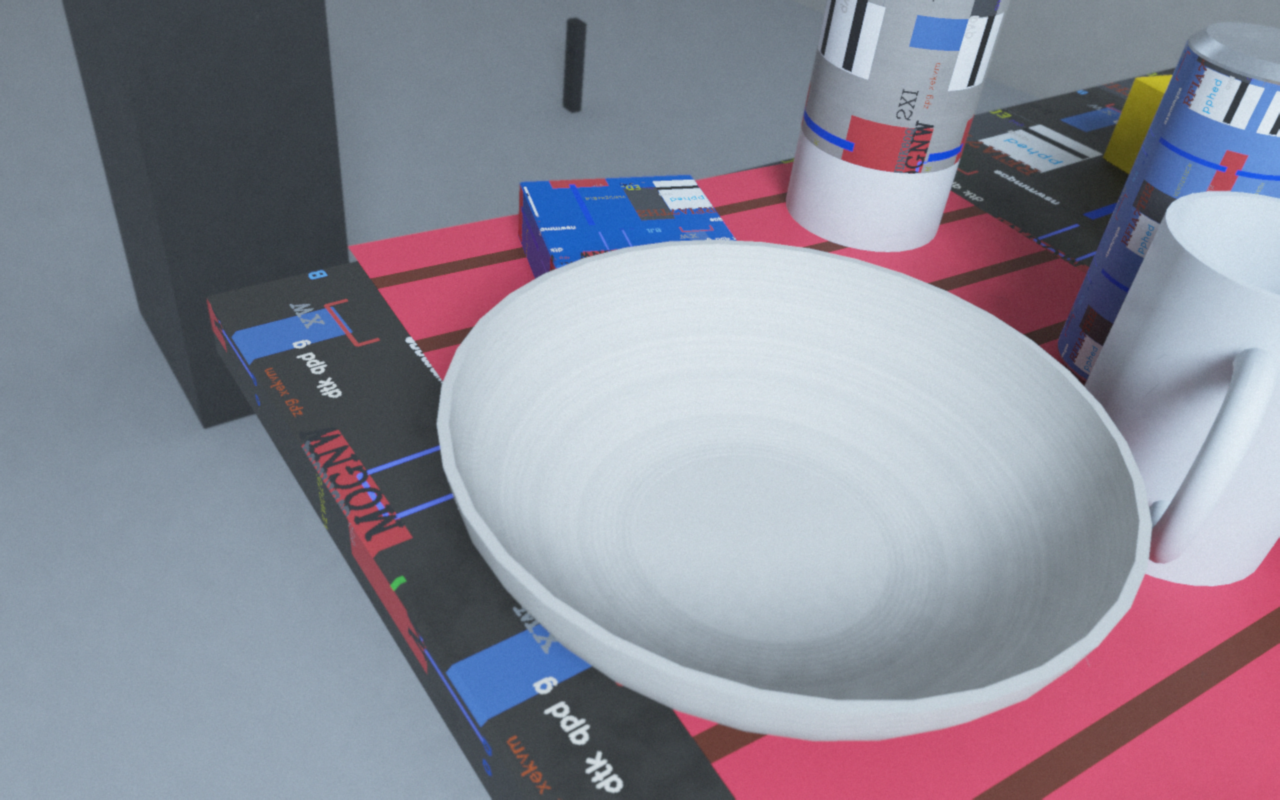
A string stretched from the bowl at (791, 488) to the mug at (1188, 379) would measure 12.1 cm.
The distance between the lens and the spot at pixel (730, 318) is 36.2 cm.
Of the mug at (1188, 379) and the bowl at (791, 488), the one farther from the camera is the bowl.
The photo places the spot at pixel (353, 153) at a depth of 243.0 cm.
